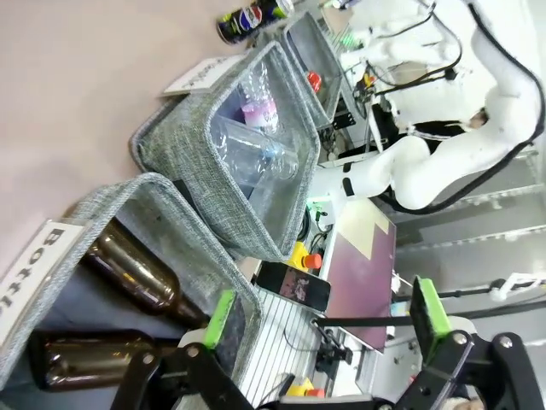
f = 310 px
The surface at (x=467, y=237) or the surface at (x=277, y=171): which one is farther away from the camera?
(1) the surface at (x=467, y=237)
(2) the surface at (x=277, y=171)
1
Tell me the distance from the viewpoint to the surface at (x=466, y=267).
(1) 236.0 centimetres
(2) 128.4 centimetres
1
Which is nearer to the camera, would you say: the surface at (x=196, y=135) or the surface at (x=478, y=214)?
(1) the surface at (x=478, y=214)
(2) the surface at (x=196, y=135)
2
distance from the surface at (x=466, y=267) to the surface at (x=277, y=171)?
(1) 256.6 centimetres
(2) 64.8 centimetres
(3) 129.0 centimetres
1
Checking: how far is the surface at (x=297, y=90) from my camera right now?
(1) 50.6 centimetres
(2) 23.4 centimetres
1
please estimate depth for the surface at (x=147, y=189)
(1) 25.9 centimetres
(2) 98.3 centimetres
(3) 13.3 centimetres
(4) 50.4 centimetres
1
